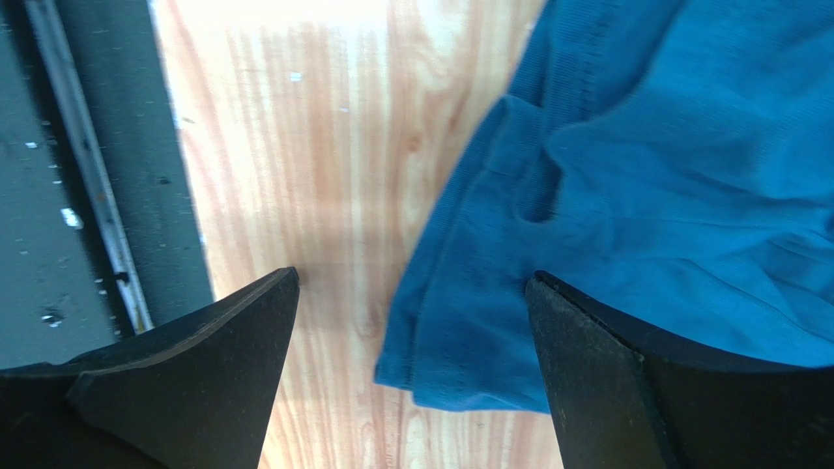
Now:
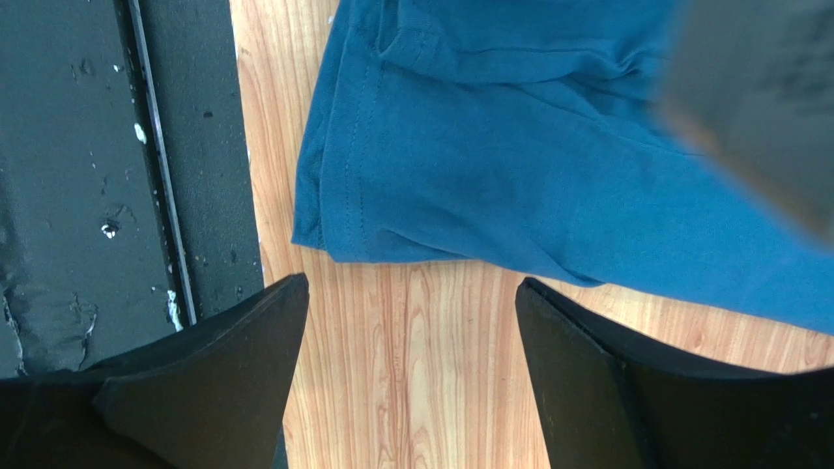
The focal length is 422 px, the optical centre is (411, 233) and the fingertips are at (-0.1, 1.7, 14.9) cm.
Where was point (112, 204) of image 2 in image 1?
[51, 293]
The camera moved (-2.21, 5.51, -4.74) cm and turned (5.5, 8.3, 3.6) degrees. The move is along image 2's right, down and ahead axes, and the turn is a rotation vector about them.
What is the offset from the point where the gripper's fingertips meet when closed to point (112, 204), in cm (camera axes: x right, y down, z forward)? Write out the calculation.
In image 1: (51, 293)
Lens distortion: small
Corrected for the turn = (51, 293) rotated by (-5.5, -8.3, -3.6) degrees = (-74, 377)
Disparity in x = -74 − 112 = -186 px
Pixels from centre = -74 − 411 = -485 px
Depth = (focal length × move right − pixels from centre × move ahead) / disparity = (422 × (-2.21) − (-485) × (-4.74)) / (-186) = (-932.62 − 2298.9) / (-186) = -3231.52 / (-186) = 17.4 cm
Right of the camera ≈ -12.5 cm
Down from the camera ≈ -1.2 cm
Offset = (right, down, depth) − fingertips = (-12.5, -1.2, 17.4) − (-0.1, 1.7, 14.9) = (-12.4, -2.9, 2.5) cm
Between the fingers? no
